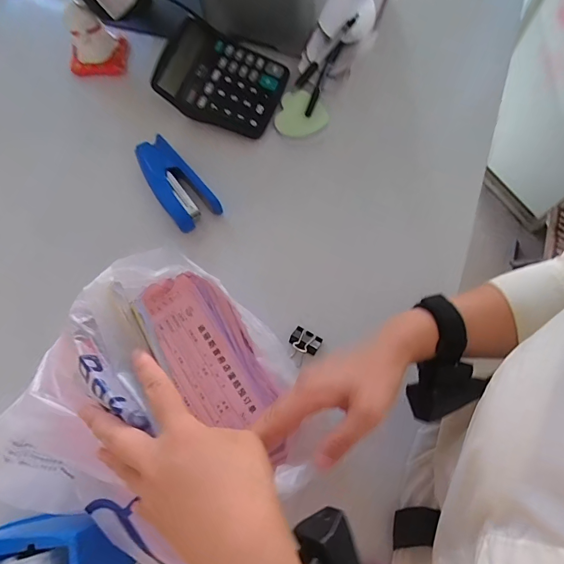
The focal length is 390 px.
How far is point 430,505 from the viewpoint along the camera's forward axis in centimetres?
32.0

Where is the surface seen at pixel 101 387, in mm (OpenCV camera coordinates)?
(-122, 73, 268)

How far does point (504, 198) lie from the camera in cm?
137.1

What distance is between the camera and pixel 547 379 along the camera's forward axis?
20.0 centimetres

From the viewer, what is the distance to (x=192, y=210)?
18.06 inches

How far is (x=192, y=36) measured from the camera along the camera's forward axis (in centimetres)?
53.2

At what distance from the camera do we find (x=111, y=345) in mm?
296

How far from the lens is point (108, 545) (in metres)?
0.302

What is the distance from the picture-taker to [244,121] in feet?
1.644

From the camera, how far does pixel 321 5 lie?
0.595 meters

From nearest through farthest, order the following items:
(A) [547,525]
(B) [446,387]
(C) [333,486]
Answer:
(A) [547,525] → (B) [446,387] → (C) [333,486]

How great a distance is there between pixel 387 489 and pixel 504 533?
0.197 meters

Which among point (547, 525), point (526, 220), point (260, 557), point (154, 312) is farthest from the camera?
point (526, 220)

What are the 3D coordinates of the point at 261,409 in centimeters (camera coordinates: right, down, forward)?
(-1.9, 12.8, 37.8)

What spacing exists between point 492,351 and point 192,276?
0.995ft

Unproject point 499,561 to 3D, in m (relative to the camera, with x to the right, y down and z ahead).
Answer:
(0.112, 0.144, 0.181)

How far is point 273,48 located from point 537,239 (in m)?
1.297

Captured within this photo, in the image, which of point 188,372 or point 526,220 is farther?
point 526,220

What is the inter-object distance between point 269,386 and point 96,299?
0.580ft

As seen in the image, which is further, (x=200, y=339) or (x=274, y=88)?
(x=274, y=88)

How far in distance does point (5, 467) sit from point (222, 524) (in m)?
0.208

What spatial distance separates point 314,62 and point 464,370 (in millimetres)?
432

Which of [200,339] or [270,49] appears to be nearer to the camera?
[200,339]
